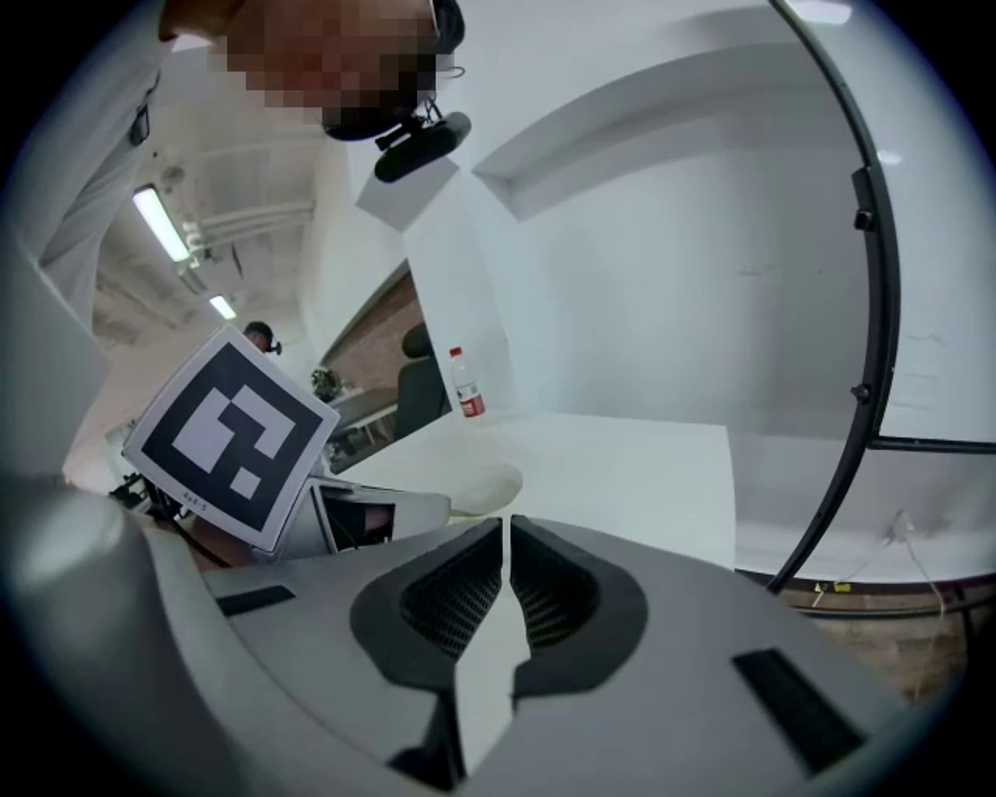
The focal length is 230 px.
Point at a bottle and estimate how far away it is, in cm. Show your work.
Pixel: (472, 402)
Edges: (453, 347), (476, 415)
Size in the image = √((476 − 453)² + (415 − 347)²) = 72 px
Physical size ≈ 18.5 cm
Distance = focal length × physical size / size in the image = 230 × 18.5 / 72 = 59.1 cm
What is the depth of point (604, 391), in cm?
66.7
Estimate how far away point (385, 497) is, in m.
0.13
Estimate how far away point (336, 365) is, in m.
2.98
